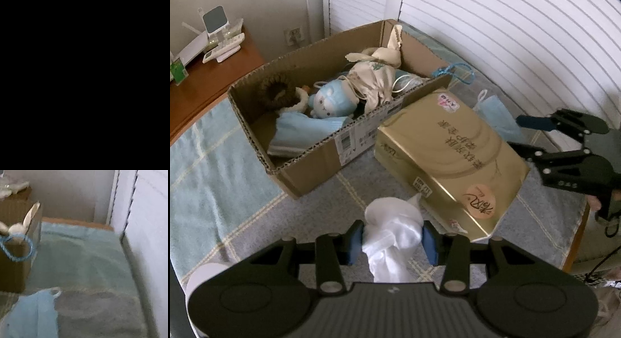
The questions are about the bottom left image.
I want to know how far the surface at (86, 289) is from the camera.
(A) 175 mm (B) 266 mm
B

Depth of the surface at (167, 331) from the viewer?
(A) 53 mm (B) 26 mm (C) 221 mm (D) 109 mm
C

Using depth, how far is the surface at (16, 332) from the surface at (160, 255)?
(A) 595 mm (B) 289 mm (C) 414 mm (D) 201 mm
D

Estimate depth: the surface at (0, 275).
(A) 348 mm (B) 525 mm (C) 231 mm
C

